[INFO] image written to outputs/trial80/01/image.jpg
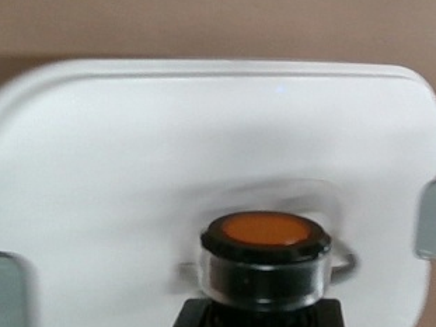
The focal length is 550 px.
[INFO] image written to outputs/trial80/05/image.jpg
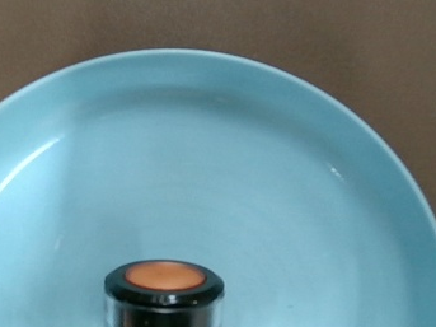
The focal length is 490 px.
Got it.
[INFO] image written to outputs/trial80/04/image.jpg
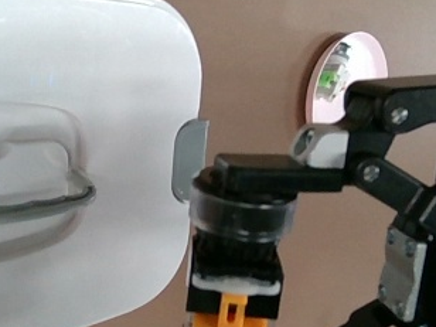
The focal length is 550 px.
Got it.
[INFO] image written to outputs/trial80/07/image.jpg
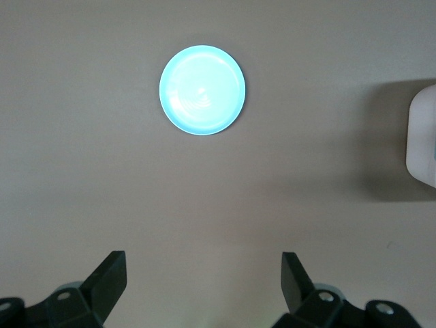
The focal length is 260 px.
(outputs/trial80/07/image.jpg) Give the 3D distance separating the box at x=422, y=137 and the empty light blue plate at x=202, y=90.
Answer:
~435mm
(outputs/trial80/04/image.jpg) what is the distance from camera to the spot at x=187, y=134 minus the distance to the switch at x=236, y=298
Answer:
Around 244mm, I think.
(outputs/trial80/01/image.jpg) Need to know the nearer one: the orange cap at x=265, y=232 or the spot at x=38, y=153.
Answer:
That would be the orange cap at x=265, y=232.
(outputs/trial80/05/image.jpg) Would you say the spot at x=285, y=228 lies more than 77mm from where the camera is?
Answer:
yes
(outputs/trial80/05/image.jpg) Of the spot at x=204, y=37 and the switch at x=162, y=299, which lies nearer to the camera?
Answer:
The switch at x=162, y=299 is nearer.
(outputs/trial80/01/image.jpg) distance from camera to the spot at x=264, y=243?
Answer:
The depth is 134mm.
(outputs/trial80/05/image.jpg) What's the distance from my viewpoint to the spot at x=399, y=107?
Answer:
Somewhere near 184mm.
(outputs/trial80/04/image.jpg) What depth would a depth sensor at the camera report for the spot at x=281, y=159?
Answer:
Estimated at 173mm.
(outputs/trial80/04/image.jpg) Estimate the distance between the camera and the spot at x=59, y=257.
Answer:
The spot at x=59, y=257 sits about 363mm away.
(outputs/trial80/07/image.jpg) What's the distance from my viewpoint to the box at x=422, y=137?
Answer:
Roughly 481mm from the viewpoint.
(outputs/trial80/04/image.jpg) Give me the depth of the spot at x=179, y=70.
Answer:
It's 396mm away.
